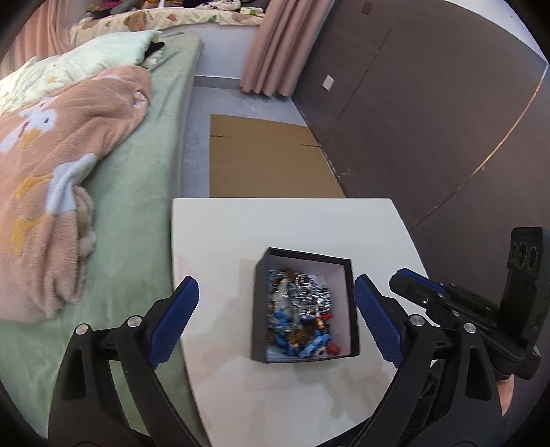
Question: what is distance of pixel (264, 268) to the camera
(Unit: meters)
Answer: Its depth is about 0.216 m.

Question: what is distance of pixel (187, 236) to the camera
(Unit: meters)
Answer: Its depth is about 0.252 m.

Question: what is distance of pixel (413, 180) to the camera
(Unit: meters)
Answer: Its depth is about 0.702 m.

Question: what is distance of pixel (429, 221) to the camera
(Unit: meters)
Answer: Its depth is about 0.639 m.

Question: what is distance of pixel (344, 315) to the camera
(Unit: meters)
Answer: Its depth is about 0.219 m.

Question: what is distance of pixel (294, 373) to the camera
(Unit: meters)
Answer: Its depth is about 0.200 m.

